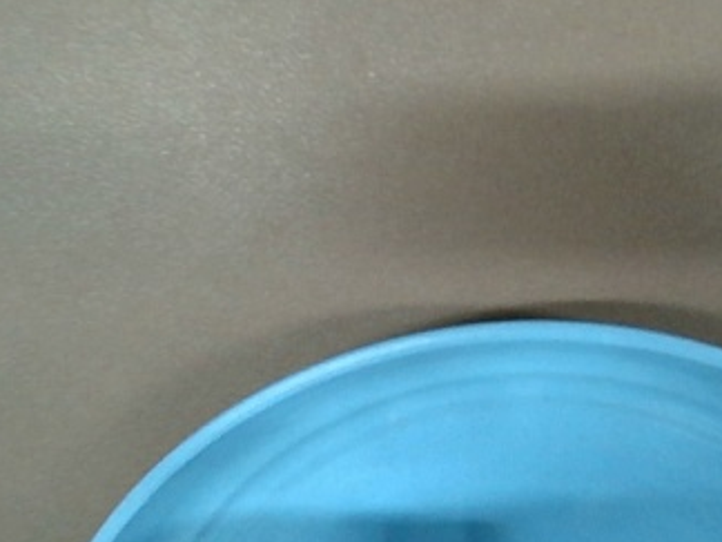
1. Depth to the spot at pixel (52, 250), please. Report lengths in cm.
The depth is 18.4 centimeters.
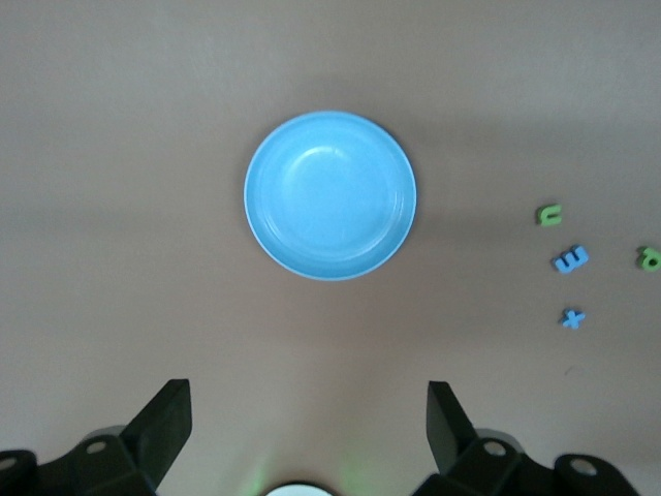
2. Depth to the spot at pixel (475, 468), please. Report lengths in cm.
The depth is 9.7 centimeters.
